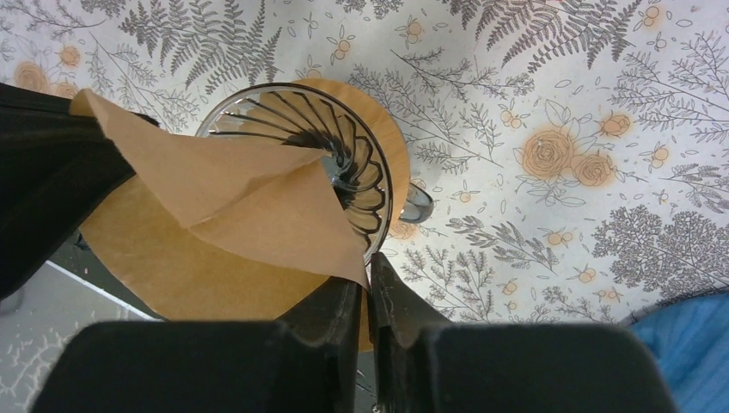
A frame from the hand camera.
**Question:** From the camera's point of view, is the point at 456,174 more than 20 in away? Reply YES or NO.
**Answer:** NO.

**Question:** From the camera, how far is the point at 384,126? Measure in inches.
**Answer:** Around 9 in.

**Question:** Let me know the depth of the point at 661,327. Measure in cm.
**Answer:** Around 32 cm.

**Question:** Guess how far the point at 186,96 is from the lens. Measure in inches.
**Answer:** Around 14 in.

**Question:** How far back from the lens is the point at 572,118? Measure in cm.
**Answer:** Around 31 cm.

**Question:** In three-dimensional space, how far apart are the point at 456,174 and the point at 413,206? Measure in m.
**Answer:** Around 0.05 m.

